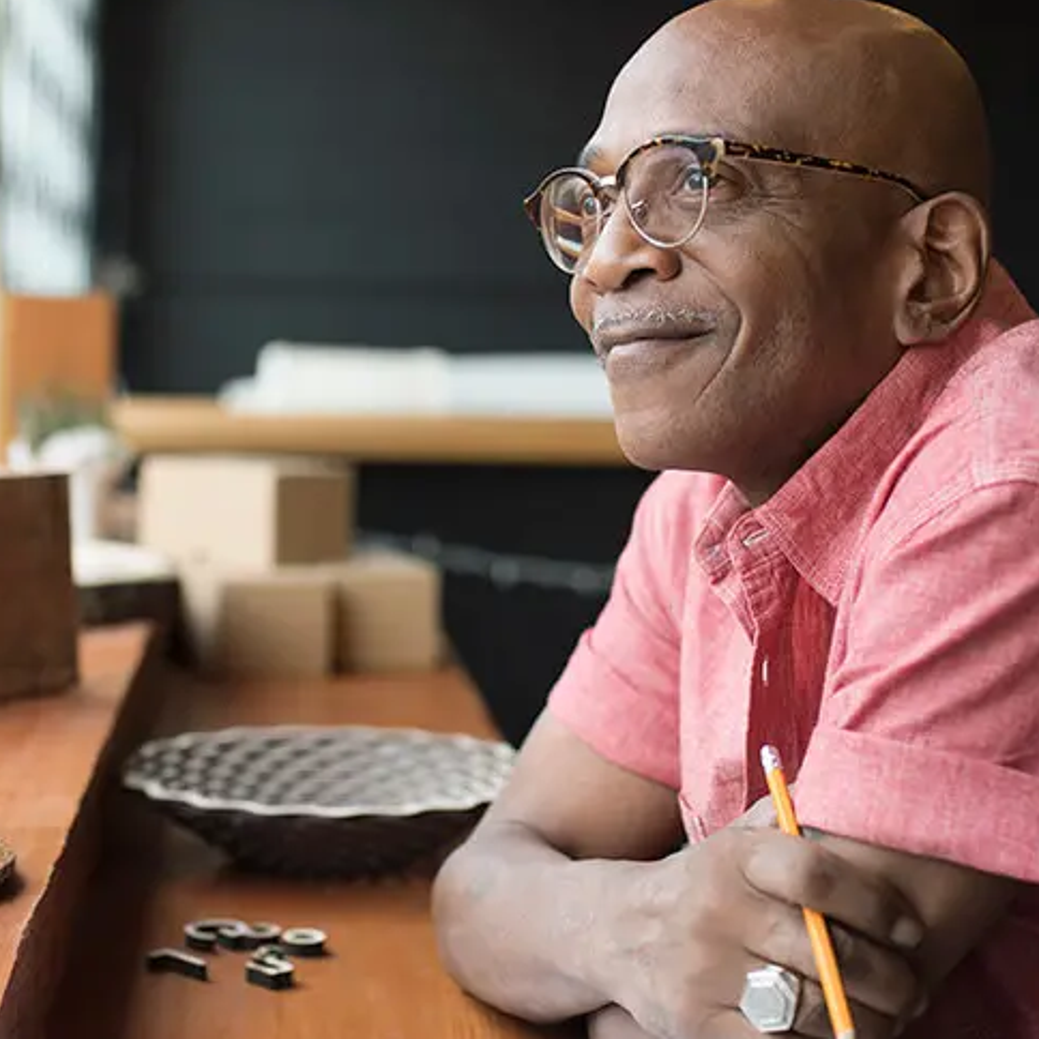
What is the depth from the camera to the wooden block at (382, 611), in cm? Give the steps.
Opposite edges: (382, 549), (382, 673)
True span across the line of sight ≈ 18.0 cm
Span in pixels = 673 - 549 = 124 px
Focal length ≈ 2050 px
Depth = focal length × true span / span in pixels = 2050 × 18.0 / 124 = 297.6 cm
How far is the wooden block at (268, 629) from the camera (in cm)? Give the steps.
Opposite edges: (185, 620), (336, 620)
True span across the line of sight ≈ 21.4 cm
Span in pixels = 336 - 185 = 151 px
Depth = focal length × true span / span in pixels = 2050 × 21.4 / 151 = 290.5 cm
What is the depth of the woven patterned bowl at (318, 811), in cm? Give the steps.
Opposite edges: (121, 782), (504, 782)
True span across the line of sight ≈ 36.3 cm
Span in pixels = 504 - 121 = 383 px
Depth = focal length × true span / span in pixels = 2050 × 36.3 / 383 = 194.3 cm
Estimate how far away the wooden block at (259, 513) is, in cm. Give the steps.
Opposite edges: (137, 510), (354, 514)
True span across the line of sight ≈ 33.2 cm
Span in pixels = √((354 - 137)² + (514 - 510)²) = 217 px
Depth = focal length × true span / span in pixels = 2050 × 33.2 / 217 = 313.6 cm
